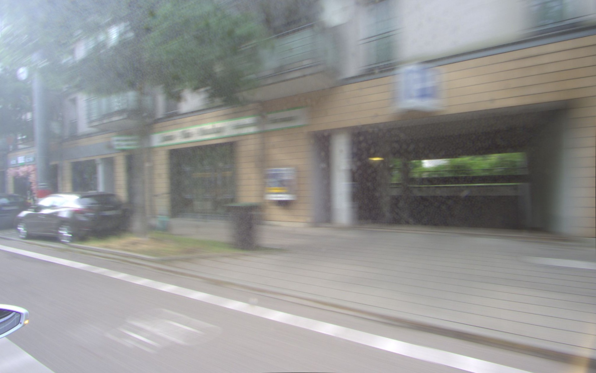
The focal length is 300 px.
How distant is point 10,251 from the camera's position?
779 centimetres

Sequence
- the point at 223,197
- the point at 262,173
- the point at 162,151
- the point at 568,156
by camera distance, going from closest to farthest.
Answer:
1. the point at 568,156
2. the point at 262,173
3. the point at 223,197
4. the point at 162,151

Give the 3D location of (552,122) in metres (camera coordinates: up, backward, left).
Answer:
(1.96, -8.90, -7.41)

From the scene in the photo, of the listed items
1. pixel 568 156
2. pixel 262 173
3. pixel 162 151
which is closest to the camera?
pixel 568 156

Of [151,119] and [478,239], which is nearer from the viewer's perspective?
[478,239]

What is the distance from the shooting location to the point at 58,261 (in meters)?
6.53

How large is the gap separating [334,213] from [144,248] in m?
6.54

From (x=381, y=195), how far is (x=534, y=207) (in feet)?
21.9

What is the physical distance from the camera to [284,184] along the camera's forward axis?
32.6 feet

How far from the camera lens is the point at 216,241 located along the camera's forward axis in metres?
7.80

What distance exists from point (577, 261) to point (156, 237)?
363 inches

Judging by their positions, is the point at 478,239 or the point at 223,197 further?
the point at 223,197

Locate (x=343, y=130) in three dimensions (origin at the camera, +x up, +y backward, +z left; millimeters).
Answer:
(1833, -9406, -1381)

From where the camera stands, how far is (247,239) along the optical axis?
685cm

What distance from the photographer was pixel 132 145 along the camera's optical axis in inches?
567

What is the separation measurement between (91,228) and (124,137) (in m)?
7.15

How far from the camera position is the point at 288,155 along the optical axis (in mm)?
10212

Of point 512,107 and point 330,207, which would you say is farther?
point 330,207

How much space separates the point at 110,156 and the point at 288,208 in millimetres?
11516

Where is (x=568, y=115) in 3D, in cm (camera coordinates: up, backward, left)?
(184, -760, -673)

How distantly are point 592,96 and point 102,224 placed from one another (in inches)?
483

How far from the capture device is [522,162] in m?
17.4

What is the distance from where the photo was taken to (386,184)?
44.5ft
